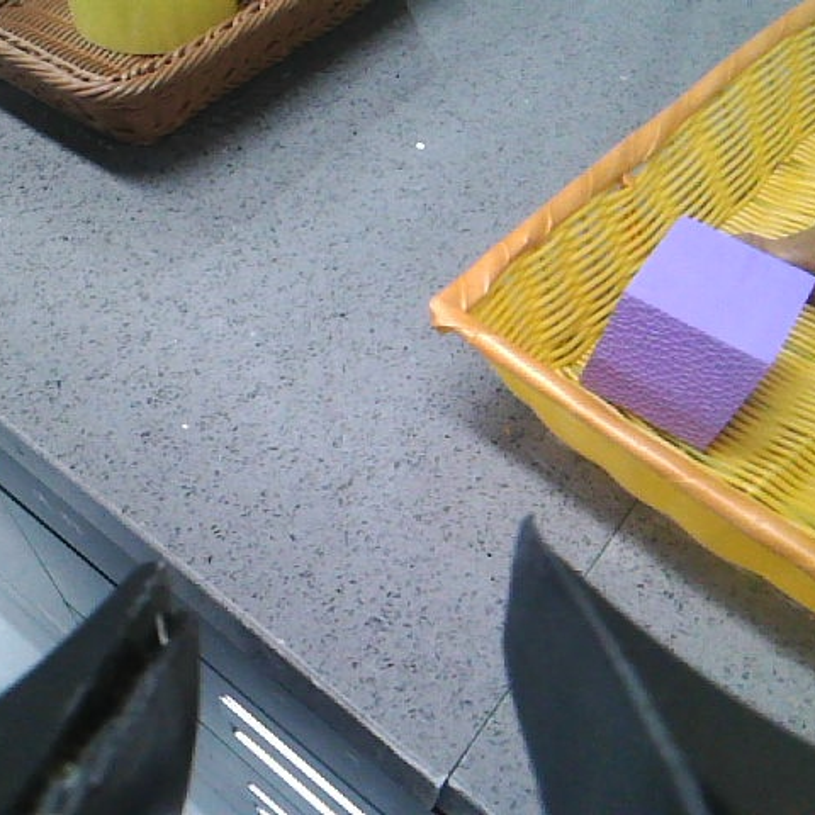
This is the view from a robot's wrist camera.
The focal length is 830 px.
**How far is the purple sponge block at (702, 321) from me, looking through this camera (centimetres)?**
The purple sponge block at (702, 321) sits about 31.9cm away.

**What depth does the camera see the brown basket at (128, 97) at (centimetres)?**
The depth is 43.6cm.

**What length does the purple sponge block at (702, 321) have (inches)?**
Roughly 3.2in.

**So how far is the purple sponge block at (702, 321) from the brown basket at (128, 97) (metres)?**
The distance is about 0.299m.

